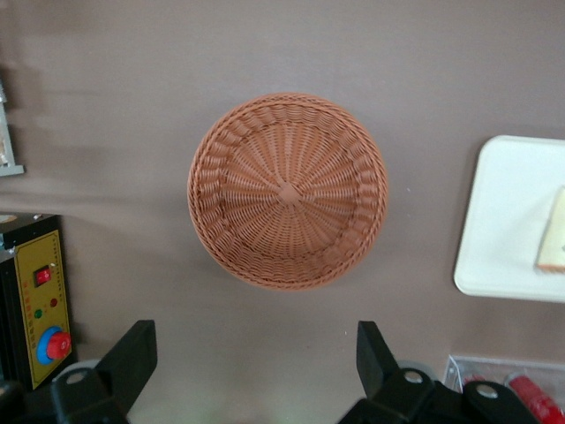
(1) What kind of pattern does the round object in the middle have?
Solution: A woven pattern radiating from the center
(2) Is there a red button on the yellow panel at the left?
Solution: Yes, there is a red button on the yellow panel.
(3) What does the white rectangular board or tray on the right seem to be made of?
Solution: It seems to be made of smooth white plastic.
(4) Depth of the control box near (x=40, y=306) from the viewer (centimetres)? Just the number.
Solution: 52.2
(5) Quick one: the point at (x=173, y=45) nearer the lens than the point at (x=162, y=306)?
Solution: Yes.
